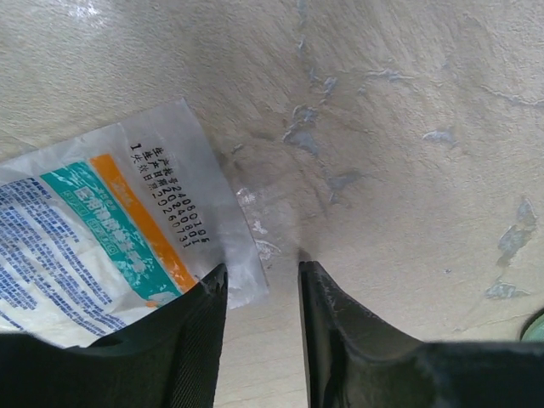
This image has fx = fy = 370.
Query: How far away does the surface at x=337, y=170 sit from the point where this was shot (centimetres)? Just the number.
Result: 12.6
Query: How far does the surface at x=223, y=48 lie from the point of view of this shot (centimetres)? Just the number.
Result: 9.9
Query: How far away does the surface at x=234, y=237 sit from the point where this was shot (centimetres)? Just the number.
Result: 14.1
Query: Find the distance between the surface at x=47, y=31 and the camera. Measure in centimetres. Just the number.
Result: 9.3
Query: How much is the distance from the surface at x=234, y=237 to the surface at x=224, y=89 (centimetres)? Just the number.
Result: 5.7
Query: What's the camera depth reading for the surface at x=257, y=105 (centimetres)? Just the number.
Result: 11.0
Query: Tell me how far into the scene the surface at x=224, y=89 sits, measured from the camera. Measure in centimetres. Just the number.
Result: 10.6
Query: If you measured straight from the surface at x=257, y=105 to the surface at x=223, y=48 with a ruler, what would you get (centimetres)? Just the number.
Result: 1.9
